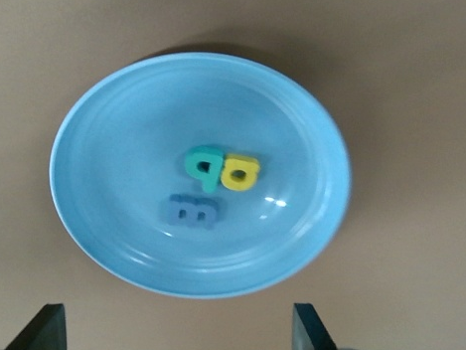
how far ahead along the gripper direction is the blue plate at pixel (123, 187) approx. 113 millimeters
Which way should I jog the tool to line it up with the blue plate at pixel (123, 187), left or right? left
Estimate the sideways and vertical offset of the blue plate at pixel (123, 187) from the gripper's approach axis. 48 millimeters left; 38 millimeters up
